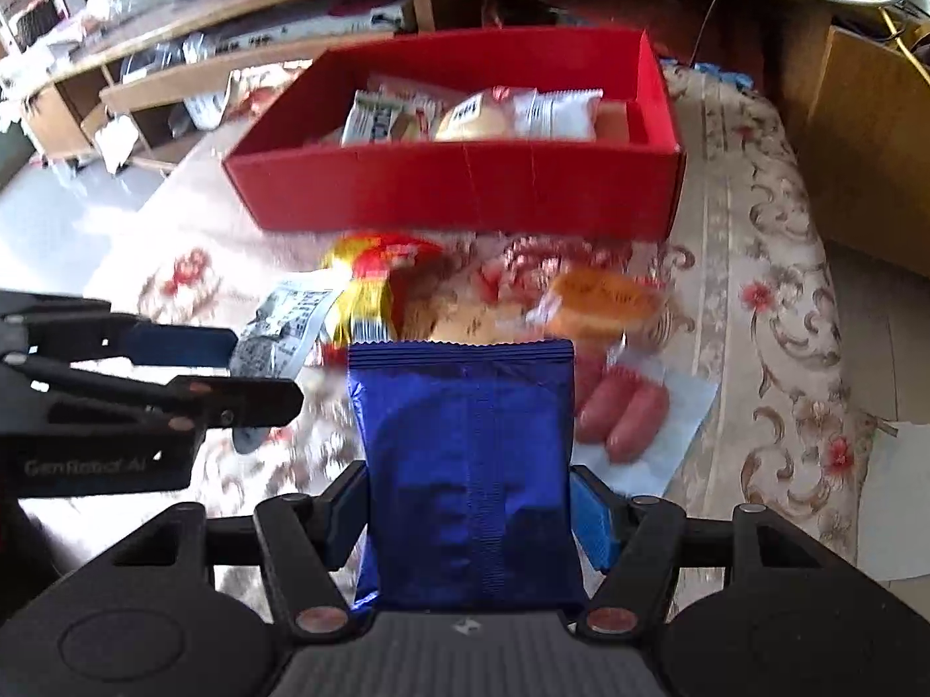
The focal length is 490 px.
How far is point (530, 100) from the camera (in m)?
0.311
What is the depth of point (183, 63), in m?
0.541
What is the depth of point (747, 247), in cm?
25.9
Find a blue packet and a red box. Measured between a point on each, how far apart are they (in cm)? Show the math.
Blue packet: pixel (467, 430), depth ≈ 13.6 cm
Red box: pixel (606, 188), depth ≈ 24.5 cm
Gap in the image plane ≈ 13.4 cm
Depth gap = 24.5 - 13.6 = 10.9 cm
Total distance = sqrt(gap in the image plane^2 + depth gap^2) = sqrt(13.4^2 + 10.9^2) = 17.3 cm
